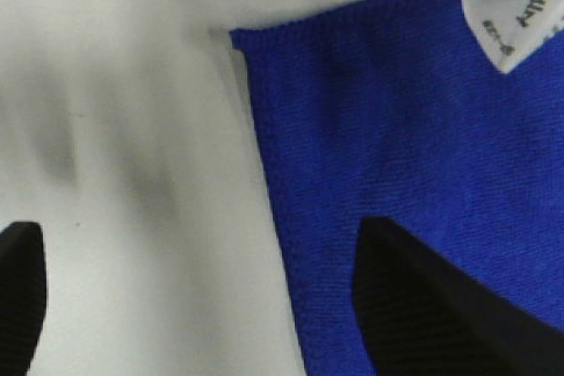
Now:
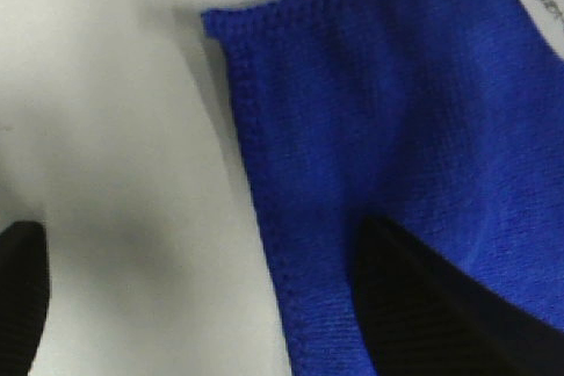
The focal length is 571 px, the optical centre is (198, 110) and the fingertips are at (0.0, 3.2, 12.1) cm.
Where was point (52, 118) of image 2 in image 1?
[114, 110]
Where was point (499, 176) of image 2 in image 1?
[461, 165]
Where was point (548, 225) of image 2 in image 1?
[504, 208]
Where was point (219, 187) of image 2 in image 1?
[239, 167]
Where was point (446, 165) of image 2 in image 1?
[417, 153]
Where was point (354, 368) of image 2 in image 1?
[345, 321]
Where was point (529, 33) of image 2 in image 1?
[478, 52]
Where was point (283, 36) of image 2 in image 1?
[290, 50]
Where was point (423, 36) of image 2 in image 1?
[396, 53]
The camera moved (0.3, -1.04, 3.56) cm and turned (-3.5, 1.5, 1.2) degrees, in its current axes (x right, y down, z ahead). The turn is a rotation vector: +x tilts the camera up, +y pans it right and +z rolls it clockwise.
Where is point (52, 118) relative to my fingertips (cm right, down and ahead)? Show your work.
Same point in image 1: (114, 110)
Lens distortion: small
With the camera's turn undone = (114, 110) rotated by (3.5, -1.5, -1.2) degrees = (98, 77)
Shift in x = 98 - 52 = 46 px
Pixels from centre = 98 - 198 = -100 px
Depth = (focal length * move right - pixels from centre * move ahead) / shift = (571 * 0.3 - (-100) * 3.56) / 46 = (171.3 - (-356)) / 46 = 527.3 / 46 = 11.5 cm
Right of the camera = (x - centre x) * depth / focal length = (52 - 198) * 11.5 / 571 = -2.9 cm
Down from the camera = (y - centre y) * depth / focal length = (118 - 110) * 11.5 / 571 = 0.2 cm
Offset = (right, down, depth) - fingertips = (-2.9, 0.2, 11.5) - (0.0, 3.2, 12.1) = (-2.9, -3.0, -0.6) cm
Is that point where the fingertips would close? no
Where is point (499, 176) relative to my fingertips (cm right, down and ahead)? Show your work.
Same point in image 1: (461, 165)
Lens distortion: small
With the camera's turn undone = (461, 165) rotated by (3.5, -1.5, -1.2) degrees = (443, 124)
Shift in x = 443 - 499 = -56 px
Pixels from centre = 443 - 198 = 245 px
Depth = (focal length * move right - pixels from centre * move ahead) / shift = (571 * 0.3 - 245 * 3.56) / (-56) = (171.3 - 872.2) / (-56) = -700.9 / (-56) = 12.5 cm
Right of the camera = (x - centre x) * depth / focal length = (499 - 198) * 12.5 / 571 = 6.6 cm
Down from the camera = (y - centre y) * depth / focal length = (176 - 110) * 12.5 / 571 = 1.4 cm
Offset = (right, down, depth) - fingertips = (6.6, 1.4, 12.5) - (0.0, 3.2, 12.1) = (6.6, -1.8, 0.4) cm
Is that point where the fingertips would close? no
